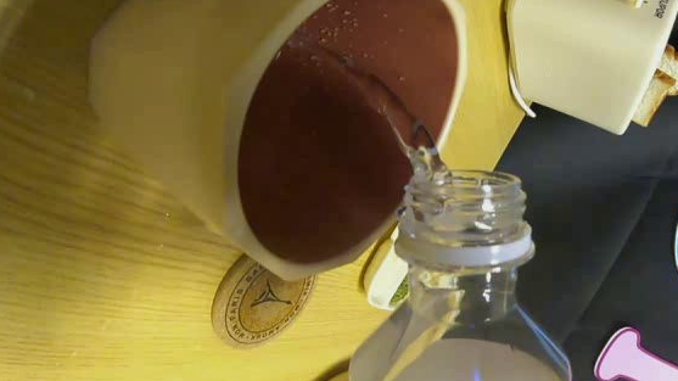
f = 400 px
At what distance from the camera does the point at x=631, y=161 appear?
54.3 centimeters
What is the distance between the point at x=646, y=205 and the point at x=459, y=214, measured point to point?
64.1 centimeters
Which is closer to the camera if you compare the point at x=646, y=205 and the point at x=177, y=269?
the point at x=177, y=269
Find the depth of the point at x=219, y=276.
22.3 centimeters
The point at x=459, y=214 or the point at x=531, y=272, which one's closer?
the point at x=459, y=214
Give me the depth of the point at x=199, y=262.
20.6 centimeters
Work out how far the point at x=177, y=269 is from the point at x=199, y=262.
1.5 centimeters
